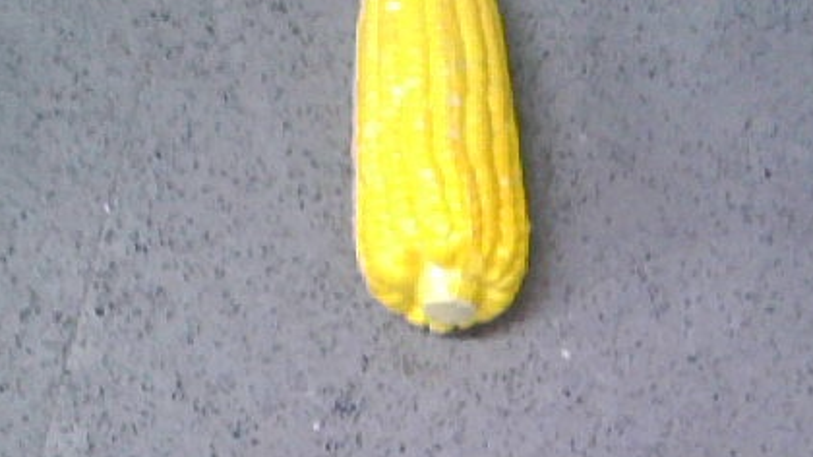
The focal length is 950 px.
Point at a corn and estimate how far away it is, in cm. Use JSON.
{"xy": [440, 229], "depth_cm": 25.5}
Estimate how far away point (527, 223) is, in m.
0.281
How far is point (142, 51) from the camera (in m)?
0.341
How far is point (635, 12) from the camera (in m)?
0.354
